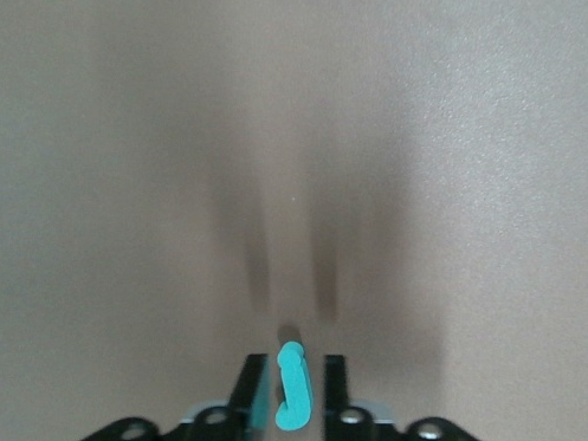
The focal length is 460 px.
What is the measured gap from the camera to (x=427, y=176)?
0.17 meters

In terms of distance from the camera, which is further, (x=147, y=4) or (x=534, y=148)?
(x=147, y=4)

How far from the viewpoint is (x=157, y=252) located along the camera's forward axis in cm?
19.0

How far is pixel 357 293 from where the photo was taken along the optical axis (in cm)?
17.7

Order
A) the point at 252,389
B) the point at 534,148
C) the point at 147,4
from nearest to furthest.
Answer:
the point at 252,389
the point at 534,148
the point at 147,4

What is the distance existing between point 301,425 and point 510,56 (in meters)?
0.16

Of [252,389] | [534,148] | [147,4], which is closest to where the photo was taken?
[252,389]

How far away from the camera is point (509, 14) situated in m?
0.16

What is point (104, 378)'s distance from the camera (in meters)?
0.20

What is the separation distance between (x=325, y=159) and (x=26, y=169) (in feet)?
0.41

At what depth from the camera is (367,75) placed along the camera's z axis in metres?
0.17

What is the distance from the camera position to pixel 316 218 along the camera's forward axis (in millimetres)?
177

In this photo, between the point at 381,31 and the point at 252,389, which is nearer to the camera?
the point at 252,389

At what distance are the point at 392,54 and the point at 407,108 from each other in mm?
20

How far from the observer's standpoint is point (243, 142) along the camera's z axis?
0.18 meters

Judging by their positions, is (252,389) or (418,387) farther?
(418,387)

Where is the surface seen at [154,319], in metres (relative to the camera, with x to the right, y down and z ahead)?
(-0.057, 0.041, 0.194)

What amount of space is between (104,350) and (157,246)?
2.03 inches

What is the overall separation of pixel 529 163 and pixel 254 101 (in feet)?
0.34

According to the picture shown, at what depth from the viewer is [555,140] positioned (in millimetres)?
158

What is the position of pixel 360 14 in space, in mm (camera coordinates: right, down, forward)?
(24, -76, 166)

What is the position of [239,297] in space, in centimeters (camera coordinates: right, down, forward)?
(-2.1, 3.1, 18.6)

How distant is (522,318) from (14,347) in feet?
0.69
